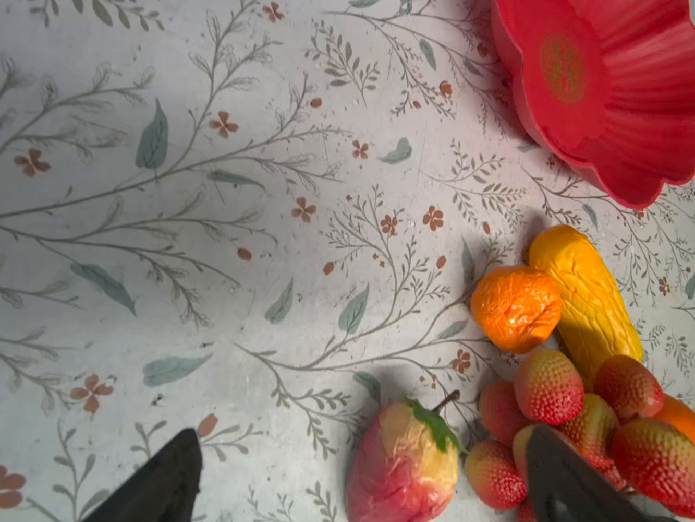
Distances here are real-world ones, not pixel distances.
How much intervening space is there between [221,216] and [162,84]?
0.072 meters

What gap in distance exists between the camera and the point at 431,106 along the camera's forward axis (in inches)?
9.83

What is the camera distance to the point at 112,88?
0.180m

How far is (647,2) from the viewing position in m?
0.303

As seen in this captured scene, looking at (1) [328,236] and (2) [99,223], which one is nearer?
(2) [99,223]

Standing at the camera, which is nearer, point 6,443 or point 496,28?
point 6,443

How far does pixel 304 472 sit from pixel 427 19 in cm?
29.6

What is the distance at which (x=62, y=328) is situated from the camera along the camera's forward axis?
16.9 centimetres

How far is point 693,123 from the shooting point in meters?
0.291

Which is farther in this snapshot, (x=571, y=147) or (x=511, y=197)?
(x=571, y=147)

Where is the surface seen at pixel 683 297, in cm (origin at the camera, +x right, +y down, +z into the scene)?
(35.0, 3.5, 35.1)

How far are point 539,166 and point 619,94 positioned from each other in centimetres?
13.2

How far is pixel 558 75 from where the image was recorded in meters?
0.298

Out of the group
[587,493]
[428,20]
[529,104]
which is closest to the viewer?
[587,493]

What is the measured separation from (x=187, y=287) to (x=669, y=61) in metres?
0.443

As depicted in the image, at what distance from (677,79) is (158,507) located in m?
0.460

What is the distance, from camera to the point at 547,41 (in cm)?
29.5

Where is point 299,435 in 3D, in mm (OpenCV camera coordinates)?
(-27, 92, 205)

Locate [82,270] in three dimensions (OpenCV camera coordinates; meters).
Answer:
(-0.126, 0.004, 0.173)

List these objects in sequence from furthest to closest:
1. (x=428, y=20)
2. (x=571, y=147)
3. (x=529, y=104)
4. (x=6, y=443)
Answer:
(x=571, y=147) → (x=428, y=20) → (x=529, y=104) → (x=6, y=443)

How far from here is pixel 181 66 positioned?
0.192 metres

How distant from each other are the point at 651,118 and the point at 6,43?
1.517ft

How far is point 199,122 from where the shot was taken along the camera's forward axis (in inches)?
7.63
